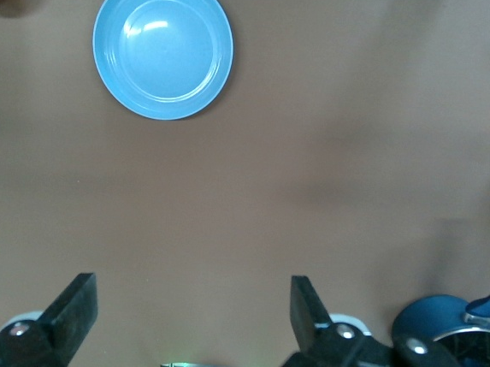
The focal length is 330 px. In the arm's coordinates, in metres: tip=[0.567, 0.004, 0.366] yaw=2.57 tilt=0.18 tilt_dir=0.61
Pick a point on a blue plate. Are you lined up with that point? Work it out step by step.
Blue plate: at (163, 42)
Where the gripper would land: (224, 136)
Offset right in the picture ≈ -0.087 m
Offset up in the picture ≈ 0.139 m
Picture right, in the arm's axes = (cos(yaw), sin(yaw)) = (cos(2.57), sin(2.57)) = (-0.841, 0.541)
Picture up, in the arm's axes = (-sin(yaw), cos(yaw)) = (-0.541, -0.841)
Move = offset right × picture right + offset up × picture up = -0.087 × (-0.841, 0.541) + 0.139 × (-0.541, -0.841) = (-0.002, -0.164) m
Goal = tip + move = (0.567, 0.004) + (-0.002, -0.164) = (0.565, -0.160) m
Length of the move = √((-0.002)² + (-0.164)²) = 0.164 m
Lined up (within 0.02 m)? 0.164 ≥ 0.02, so no
